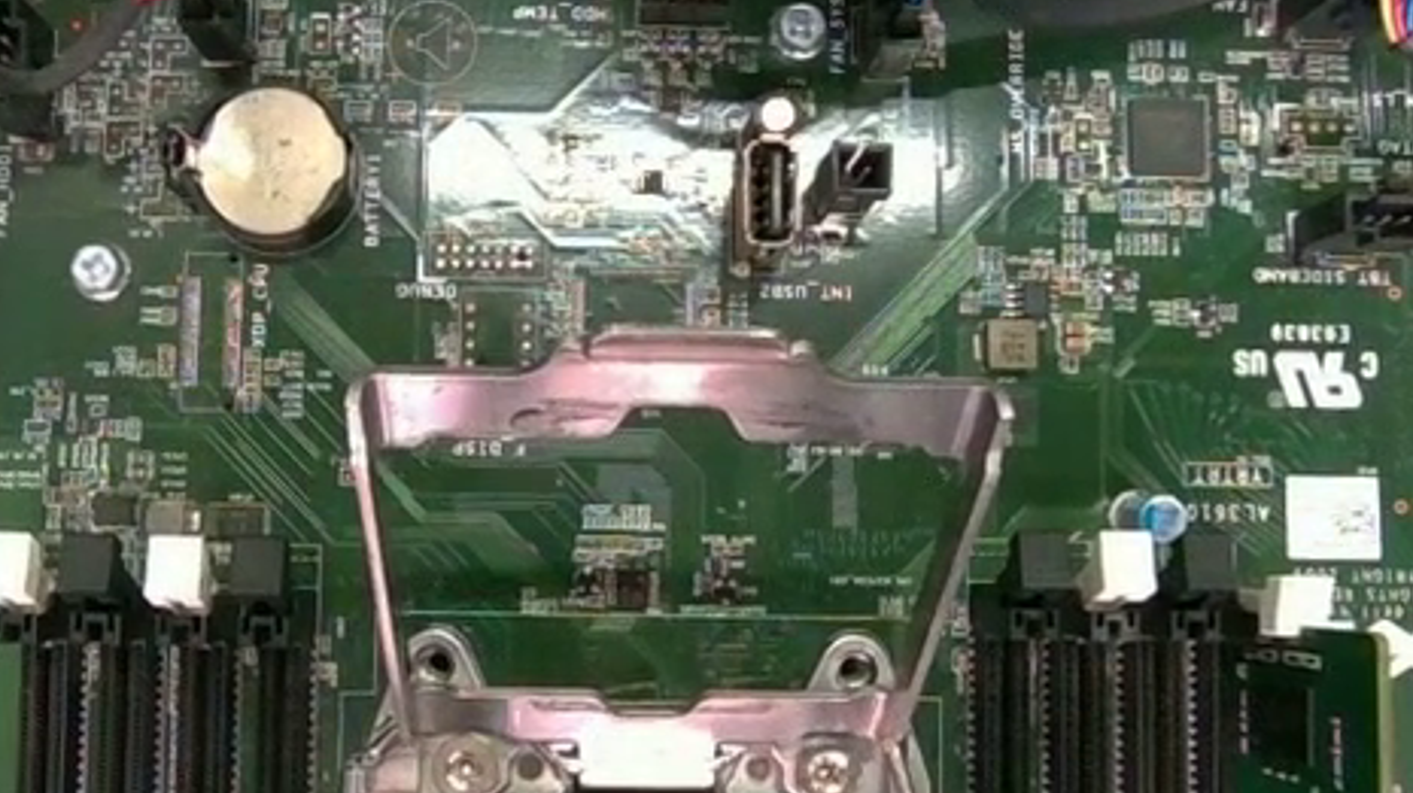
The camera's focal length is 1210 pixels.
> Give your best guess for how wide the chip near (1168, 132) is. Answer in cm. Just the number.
1.2
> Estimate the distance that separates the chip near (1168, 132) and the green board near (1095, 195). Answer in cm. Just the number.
1.4
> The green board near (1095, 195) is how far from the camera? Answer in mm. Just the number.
167
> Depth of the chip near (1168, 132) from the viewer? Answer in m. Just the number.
0.167
